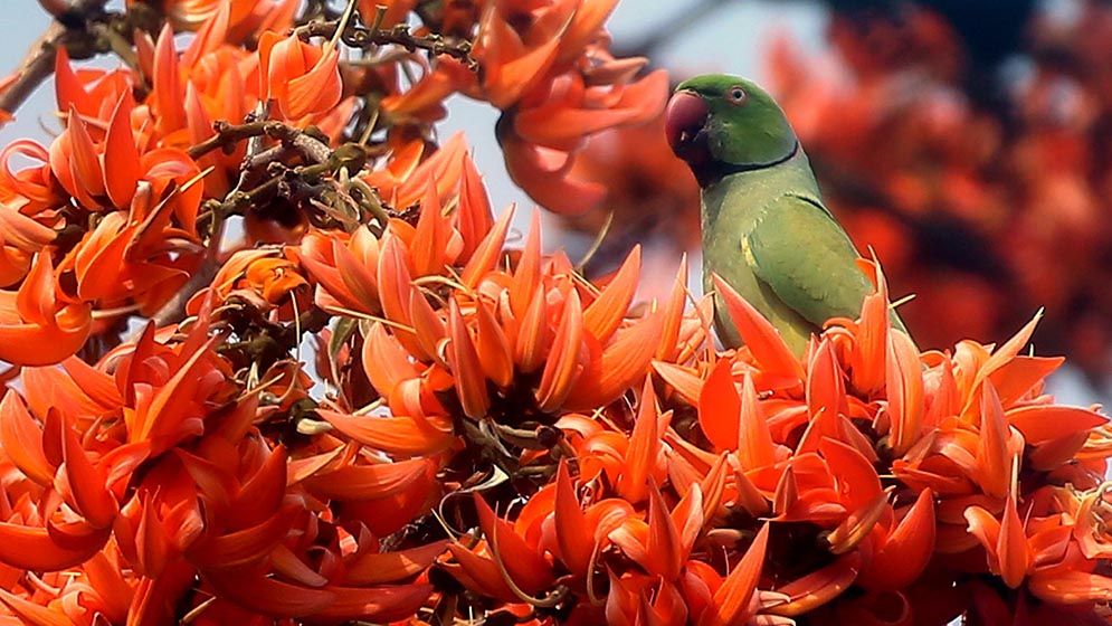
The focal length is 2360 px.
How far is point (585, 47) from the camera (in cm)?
103.4
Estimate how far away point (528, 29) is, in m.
1.03
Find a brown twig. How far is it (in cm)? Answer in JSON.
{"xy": [390, 38], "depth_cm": 95.7}
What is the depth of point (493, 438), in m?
0.81
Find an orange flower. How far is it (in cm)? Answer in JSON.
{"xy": [298, 75], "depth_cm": 93.0}
